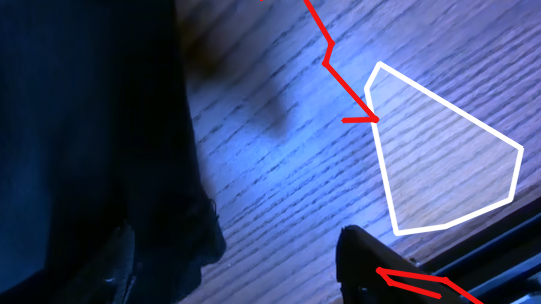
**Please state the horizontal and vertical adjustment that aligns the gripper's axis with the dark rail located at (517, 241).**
Shift 127 mm to the right and 44 mm down.

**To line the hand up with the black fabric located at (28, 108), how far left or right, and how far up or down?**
64 mm to the left and 29 mm up to line up with the black fabric located at (28, 108).

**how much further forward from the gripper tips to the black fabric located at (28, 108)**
The black fabric located at (28, 108) is 23 mm ahead.

